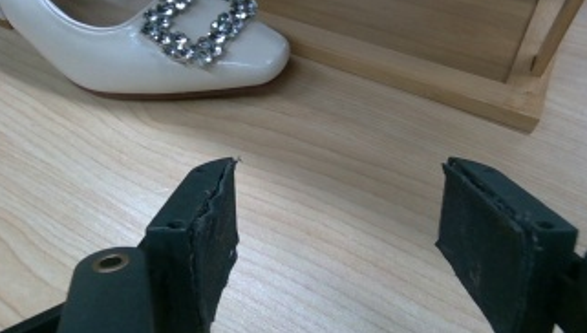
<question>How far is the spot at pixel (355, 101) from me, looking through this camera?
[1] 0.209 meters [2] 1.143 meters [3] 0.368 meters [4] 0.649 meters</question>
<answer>1</answer>
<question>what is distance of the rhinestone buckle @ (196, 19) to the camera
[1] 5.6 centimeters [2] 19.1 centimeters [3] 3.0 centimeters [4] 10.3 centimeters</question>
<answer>2</answer>
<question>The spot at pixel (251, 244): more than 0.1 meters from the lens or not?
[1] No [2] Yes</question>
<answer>2</answer>
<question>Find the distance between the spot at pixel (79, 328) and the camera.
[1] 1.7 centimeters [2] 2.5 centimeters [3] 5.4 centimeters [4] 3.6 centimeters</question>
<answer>3</answer>
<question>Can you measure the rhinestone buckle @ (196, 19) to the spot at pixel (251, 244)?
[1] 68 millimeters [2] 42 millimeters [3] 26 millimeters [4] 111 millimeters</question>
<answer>4</answer>
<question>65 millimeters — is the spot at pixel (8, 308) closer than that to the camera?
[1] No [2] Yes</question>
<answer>1</answer>
